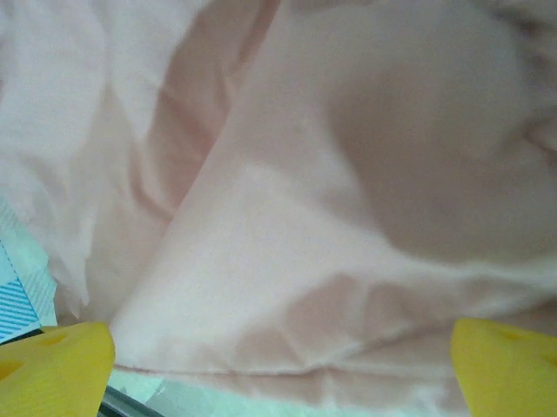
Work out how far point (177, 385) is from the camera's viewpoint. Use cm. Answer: 29.6
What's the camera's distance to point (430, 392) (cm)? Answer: 13.8
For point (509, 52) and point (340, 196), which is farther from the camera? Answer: point (340, 196)
